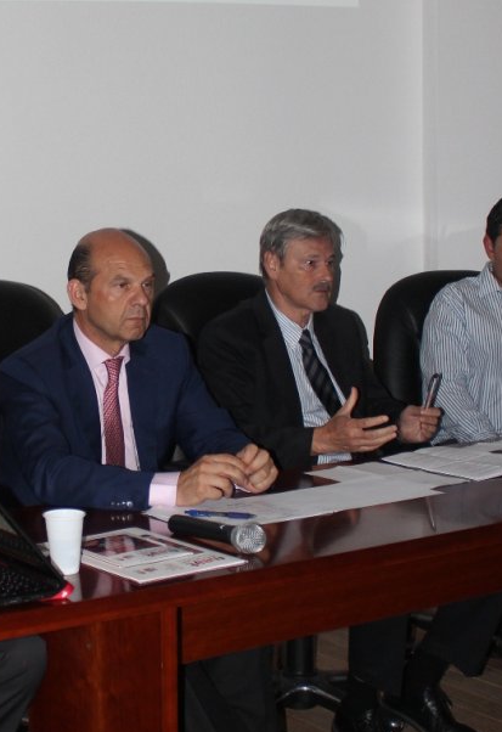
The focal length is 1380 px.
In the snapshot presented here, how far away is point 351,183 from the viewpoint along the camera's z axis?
4795mm

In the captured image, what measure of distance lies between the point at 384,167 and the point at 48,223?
1.30 meters

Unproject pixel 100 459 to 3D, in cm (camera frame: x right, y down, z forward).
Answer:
(-32, 20, 297)

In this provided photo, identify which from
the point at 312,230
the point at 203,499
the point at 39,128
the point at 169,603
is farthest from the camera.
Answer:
the point at 39,128

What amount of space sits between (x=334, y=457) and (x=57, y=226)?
1202 millimetres

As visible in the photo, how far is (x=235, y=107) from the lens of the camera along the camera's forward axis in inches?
178

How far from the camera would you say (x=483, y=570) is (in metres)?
2.68

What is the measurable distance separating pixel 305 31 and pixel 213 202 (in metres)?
0.68

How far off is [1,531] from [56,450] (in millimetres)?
621

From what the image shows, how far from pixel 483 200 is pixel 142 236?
4.23ft

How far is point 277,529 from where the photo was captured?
8.15ft

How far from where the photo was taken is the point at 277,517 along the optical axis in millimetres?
2551

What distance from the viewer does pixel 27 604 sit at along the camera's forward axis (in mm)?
2032

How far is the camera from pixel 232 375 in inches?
137

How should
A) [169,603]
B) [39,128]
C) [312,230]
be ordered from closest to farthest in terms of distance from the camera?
[169,603] → [312,230] → [39,128]

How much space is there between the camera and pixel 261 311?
357cm

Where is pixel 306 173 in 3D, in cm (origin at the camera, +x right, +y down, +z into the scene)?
(19, -66, 469)

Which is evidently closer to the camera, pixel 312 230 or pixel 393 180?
pixel 312 230

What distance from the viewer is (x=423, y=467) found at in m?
2.99

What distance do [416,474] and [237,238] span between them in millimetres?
1809

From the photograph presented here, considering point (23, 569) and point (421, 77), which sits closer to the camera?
point (23, 569)

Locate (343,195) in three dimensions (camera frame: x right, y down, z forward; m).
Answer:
(0.32, -0.59, 4.78)

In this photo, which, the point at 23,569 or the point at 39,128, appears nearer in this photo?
the point at 23,569
